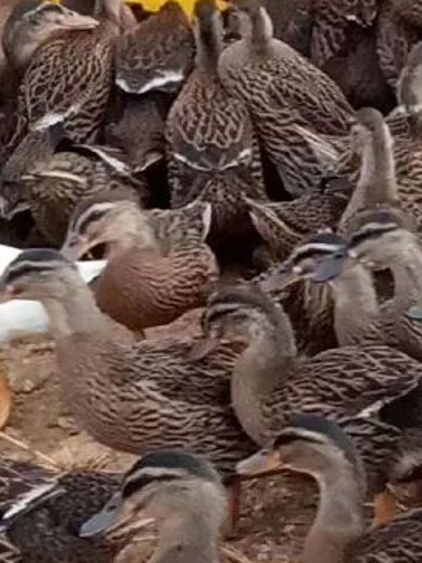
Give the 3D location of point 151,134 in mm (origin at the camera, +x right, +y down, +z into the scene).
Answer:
(-218, -539, 6567)

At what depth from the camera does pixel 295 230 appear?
592 cm

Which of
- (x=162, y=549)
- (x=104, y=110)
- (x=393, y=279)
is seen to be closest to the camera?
(x=162, y=549)

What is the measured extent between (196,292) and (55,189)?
0.71 meters

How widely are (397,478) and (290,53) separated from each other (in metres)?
2.23

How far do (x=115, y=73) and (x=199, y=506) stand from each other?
2.72 metres

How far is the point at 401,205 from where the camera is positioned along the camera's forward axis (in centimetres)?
576

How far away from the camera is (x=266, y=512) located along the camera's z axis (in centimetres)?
517

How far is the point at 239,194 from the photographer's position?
616 centimetres

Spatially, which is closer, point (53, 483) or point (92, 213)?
point (53, 483)

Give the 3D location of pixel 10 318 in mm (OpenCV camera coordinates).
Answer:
(-605, 112, 5443)

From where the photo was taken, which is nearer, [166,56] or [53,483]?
[53,483]

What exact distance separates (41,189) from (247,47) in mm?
962

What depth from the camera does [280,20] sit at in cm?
700

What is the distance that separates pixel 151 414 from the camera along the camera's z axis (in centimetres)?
506

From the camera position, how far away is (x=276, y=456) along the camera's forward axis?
4500 millimetres

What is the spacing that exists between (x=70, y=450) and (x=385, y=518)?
1048 mm

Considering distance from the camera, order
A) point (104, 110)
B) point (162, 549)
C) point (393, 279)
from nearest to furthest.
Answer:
point (162, 549)
point (393, 279)
point (104, 110)

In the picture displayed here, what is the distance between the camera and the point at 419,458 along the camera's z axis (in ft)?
16.0

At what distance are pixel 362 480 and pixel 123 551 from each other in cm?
85

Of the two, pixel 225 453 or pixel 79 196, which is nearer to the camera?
pixel 225 453

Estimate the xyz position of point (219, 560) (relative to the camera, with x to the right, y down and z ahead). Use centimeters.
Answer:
(2, 68, 441)

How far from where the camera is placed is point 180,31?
266 inches
